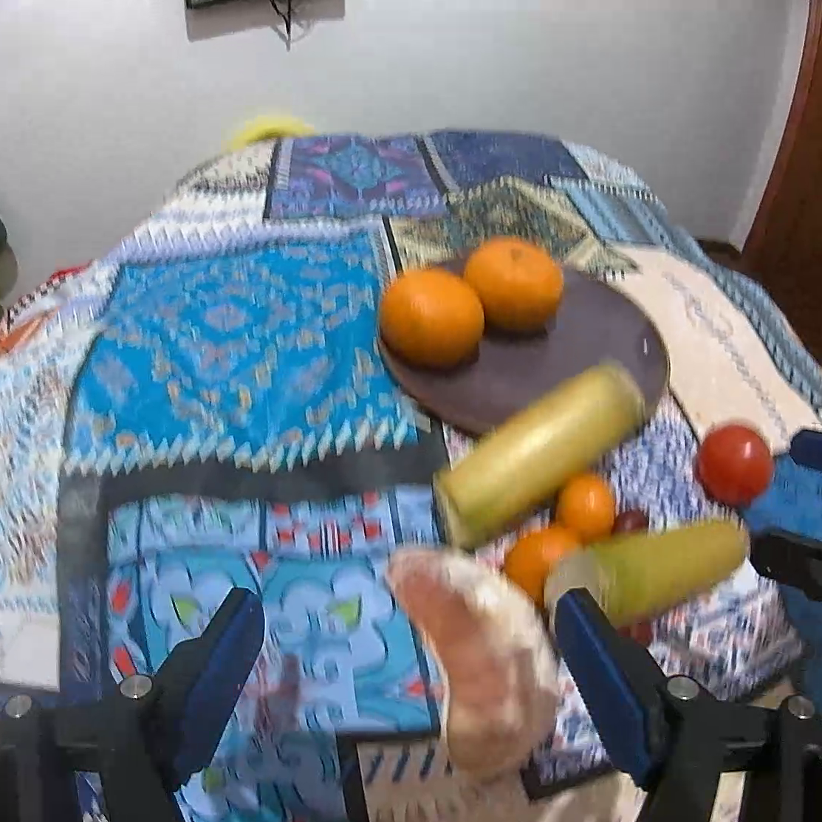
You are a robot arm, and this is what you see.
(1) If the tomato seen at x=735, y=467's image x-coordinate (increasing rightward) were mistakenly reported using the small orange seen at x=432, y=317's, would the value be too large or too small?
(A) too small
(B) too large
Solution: A
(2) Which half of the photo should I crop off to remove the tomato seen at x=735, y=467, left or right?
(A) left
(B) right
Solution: B
